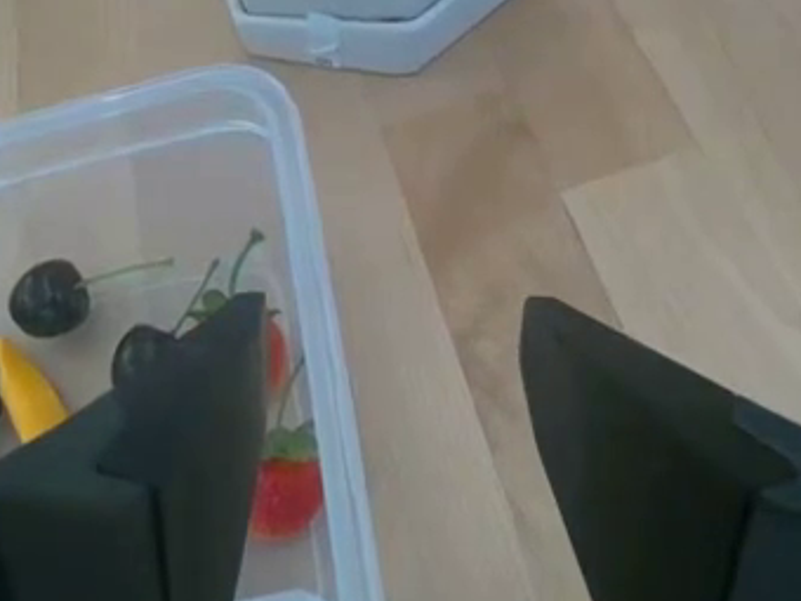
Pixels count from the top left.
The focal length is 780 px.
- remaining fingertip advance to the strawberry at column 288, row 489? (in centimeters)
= 6.7
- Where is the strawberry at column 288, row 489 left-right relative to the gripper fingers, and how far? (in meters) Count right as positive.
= -0.019
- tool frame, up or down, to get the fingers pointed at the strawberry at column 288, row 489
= down
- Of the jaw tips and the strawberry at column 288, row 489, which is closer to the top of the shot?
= the jaw tips
